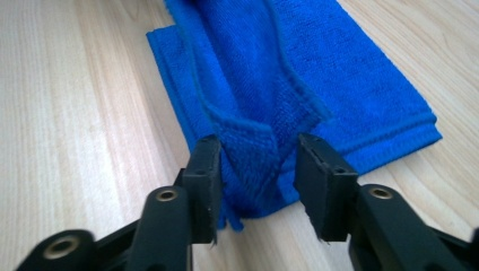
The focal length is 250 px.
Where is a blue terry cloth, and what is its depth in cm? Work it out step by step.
Location: (302, 52)
Endpoints: (180, 124), (369, 40)
Span in the image = sqrt((369 - 180)^2 + (124 - 40)^2) = 207 px
True span: about 13.6 cm
Distance = focal length * true span / span in the image = 250 * 13.6 / 207 = 16.4 cm
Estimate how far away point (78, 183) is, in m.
0.13
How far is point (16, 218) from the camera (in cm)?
12.4
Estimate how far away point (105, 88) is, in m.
0.17
